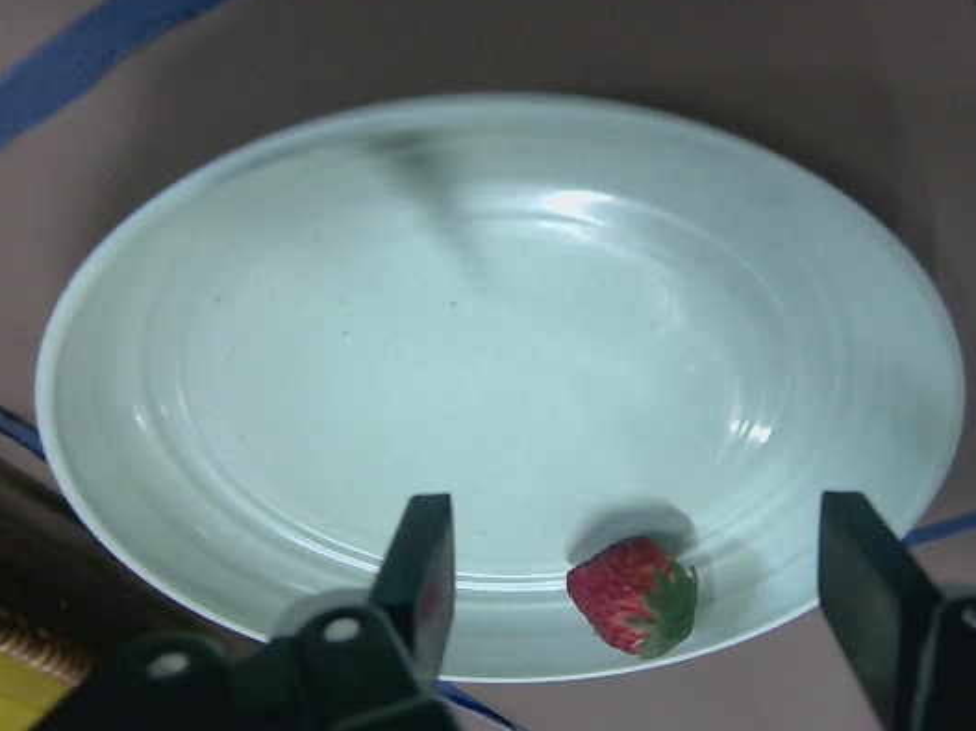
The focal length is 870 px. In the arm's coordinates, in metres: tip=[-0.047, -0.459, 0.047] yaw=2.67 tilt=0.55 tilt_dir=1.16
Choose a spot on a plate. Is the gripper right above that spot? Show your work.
Plate: pixel (584, 317)
Going straight down, the gripper lands at: (621, 345)
Offset right in the picture ≈ -0.008 m
Offset up in the picture ≈ 0.009 m
Picture right, in the arm's axes = (cos(yaw), sin(yaw)) = (cos(2.67), sin(2.67)) = (-0.891, 0.454)
Picture up, in the arm's axes = (-sin(yaw), cos(yaw)) = (-0.454, -0.891)
Move = offset right · picture right + offset up · picture up = -0.008 · (-0.891, 0.454) + 0.009 · (-0.454, -0.891) = (0.003, -0.012) m
New position = tip + move = (-0.047, -0.459) + (0.003, -0.012) = (-0.044, -0.471) m
Length of the move = √(0.003² + (-0.012)²) = 0.012 m
Lined up (within 0.02 m)? 0.012 < 0.02, so yes
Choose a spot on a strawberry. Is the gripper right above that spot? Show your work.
Strawberry: pixel (638, 594)
Going straight down, the gripper lands at: (621, 345)
Offset right in the picture ≈ 0.004 m
Offset up in the picture ≈ -0.076 m
Picture right, in the arm's axes = (cos(yaw), sin(yaw)) = (cos(2.67), sin(2.67)) = (-0.891, 0.454)
Picture up, in the arm's axes = (-sin(yaw), cos(yaw)) = (-0.454, -0.891)
Move = offset right · picture right + offset up · picture up = 0.004 · (-0.891, 0.454) + (-0.076) · (-0.454, -0.891) = (0.031, 0.070) m
New position = tip + move = (-0.047, -0.459) + (0.031, 0.070) = (-0.016, -0.389) m
Length of the move = √(0.031² + 0.070²) = 0.077 m
Lined up (within 0.02 m)? 0.077 ≥ 0.02, so no
